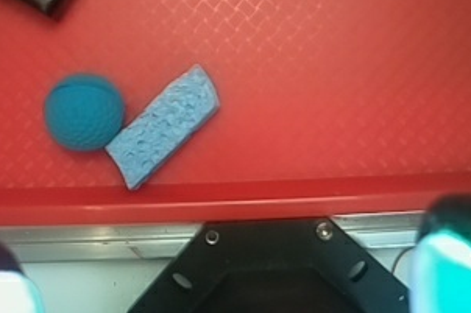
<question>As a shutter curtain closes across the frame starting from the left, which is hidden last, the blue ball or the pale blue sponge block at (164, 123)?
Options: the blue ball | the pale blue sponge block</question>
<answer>the pale blue sponge block</answer>
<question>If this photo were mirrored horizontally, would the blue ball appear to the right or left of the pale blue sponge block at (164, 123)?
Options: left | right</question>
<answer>right</answer>
